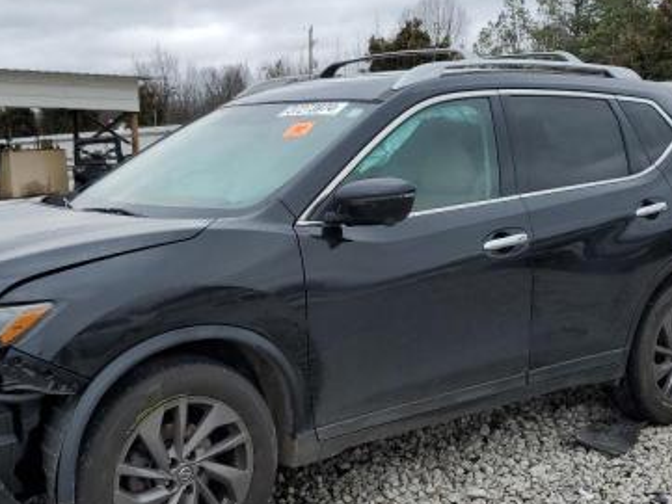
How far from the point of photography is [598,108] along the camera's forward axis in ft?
14.7

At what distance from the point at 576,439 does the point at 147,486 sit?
243 centimetres

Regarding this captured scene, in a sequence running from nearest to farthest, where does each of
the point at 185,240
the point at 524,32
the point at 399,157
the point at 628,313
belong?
1. the point at 185,240
2. the point at 399,157
3. the point at 628,313
4. the point at 524,32

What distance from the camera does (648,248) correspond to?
172 inches

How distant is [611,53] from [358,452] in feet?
108

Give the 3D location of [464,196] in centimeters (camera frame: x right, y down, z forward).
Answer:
(54, -23, 377)

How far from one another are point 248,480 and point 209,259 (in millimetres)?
816

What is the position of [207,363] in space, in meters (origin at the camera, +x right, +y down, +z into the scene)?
(-0.45, 0.39, 2.98)

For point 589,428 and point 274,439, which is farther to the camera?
point 589,428

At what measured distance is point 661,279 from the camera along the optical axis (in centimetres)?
447

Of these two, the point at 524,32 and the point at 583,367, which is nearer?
the point at 583,367

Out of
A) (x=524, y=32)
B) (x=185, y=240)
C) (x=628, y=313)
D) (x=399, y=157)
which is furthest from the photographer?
(x=524, y=32)

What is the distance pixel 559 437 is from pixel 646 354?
0.61 m

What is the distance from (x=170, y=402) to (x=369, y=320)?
0.87 metres

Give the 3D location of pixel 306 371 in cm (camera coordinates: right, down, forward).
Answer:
(-11, 44, 322)

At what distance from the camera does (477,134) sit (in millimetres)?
3908

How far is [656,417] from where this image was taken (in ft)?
15.0

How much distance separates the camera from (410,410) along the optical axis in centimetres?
355

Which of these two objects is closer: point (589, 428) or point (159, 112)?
point (589, 428)

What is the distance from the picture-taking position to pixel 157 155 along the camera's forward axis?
4.29 meters

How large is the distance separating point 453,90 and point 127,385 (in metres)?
1.96

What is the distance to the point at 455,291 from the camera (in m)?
3.59

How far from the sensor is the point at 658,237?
4398 mm
